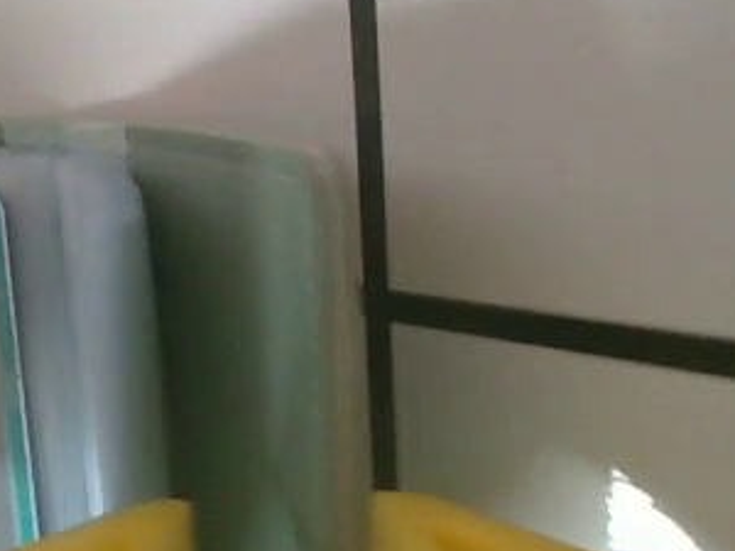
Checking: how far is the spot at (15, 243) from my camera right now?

Around 5.6 inches.

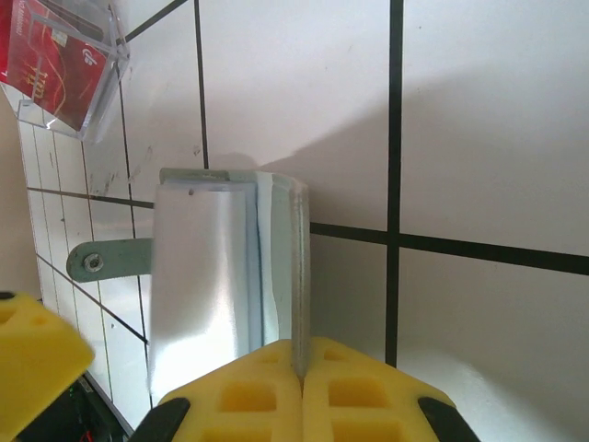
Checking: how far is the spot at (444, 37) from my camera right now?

Around 3.4 inches.

